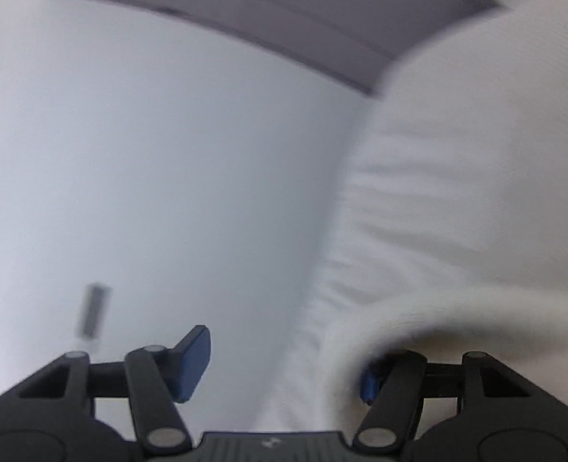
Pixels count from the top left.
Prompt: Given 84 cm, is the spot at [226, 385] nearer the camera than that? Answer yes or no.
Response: no

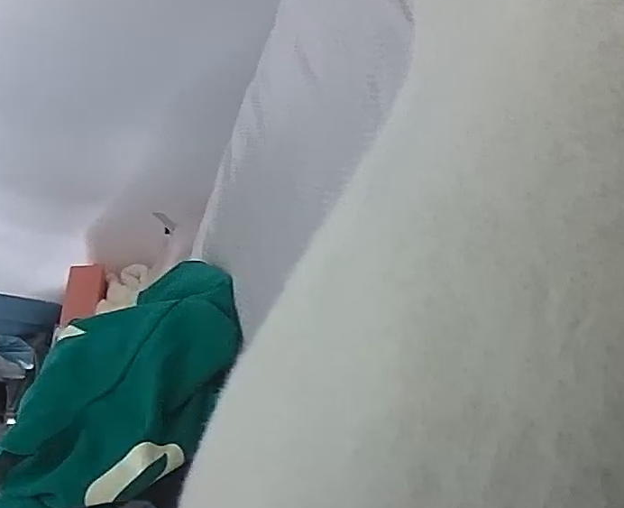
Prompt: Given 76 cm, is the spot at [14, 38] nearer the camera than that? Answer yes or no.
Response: no

